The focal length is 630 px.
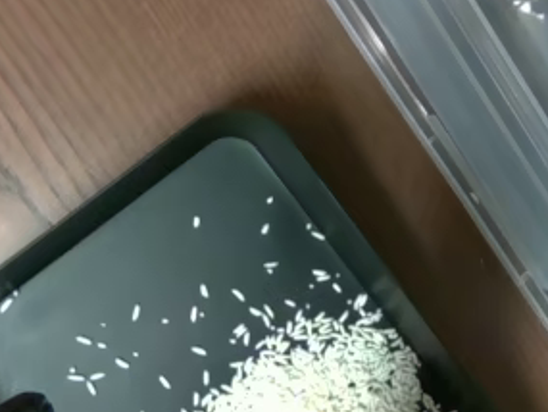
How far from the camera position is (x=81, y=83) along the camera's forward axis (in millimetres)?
279

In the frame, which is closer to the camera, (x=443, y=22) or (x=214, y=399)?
(x=443, y=22)

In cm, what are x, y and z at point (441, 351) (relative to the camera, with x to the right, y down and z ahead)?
(8.3, 7.2, 30.2)

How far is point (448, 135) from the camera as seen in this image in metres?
0.294

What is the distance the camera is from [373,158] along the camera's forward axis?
294 mm

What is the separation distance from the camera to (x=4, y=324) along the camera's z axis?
0.922 ft

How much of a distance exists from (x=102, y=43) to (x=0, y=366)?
5.80 inches

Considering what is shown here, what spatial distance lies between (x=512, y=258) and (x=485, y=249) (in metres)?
0.015

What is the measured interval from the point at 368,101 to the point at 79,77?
129mm

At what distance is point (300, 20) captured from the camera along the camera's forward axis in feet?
0.943

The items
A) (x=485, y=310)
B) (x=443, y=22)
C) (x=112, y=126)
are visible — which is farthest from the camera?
(x=485, y=310)

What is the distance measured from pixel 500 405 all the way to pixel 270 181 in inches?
6.44

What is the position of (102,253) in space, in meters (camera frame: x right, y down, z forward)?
(-0.075, 0.021, 0.283)

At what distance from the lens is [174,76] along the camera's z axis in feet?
0.927

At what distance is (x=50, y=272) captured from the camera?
0.924ft

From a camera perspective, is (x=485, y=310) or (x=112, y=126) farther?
(x=485, y=310)

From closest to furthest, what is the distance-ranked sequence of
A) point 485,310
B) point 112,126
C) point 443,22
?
point 443,22, point 112,126, point 485,310

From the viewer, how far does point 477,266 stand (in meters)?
0.303

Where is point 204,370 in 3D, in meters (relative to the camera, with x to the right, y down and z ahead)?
(-0.031, 0.075, 0.291)

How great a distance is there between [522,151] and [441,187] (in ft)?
0.270

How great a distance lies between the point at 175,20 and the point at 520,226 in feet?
0.611

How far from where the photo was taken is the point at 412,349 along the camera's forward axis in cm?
30.1

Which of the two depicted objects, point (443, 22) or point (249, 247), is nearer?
point (443, 22)
